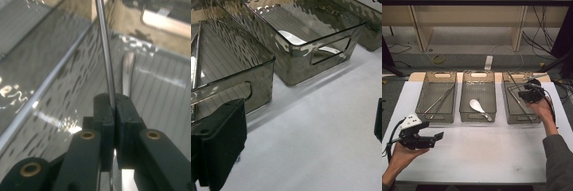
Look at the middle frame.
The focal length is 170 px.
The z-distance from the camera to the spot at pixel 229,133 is 0.078 m.
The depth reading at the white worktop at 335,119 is 0.237 m.
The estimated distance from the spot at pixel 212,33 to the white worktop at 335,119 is 0.282 m.
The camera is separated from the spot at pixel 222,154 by 0.071 m.
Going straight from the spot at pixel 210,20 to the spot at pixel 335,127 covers 0.307 m.
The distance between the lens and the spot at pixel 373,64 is 0.324 m.
